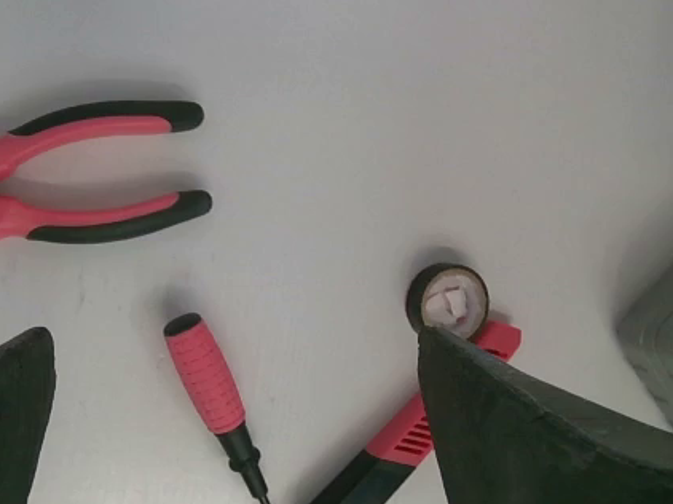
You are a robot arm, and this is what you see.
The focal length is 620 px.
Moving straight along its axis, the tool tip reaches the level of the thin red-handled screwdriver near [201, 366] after 0.063 metres.
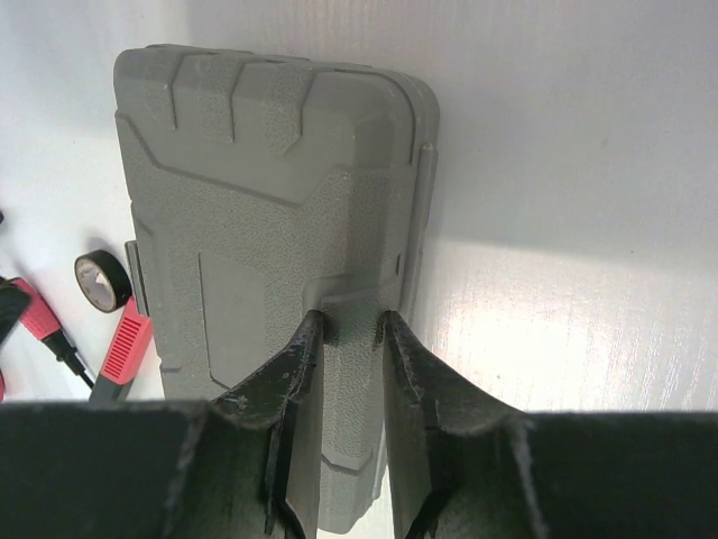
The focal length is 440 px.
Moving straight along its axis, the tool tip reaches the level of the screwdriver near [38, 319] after 0.119 metres.
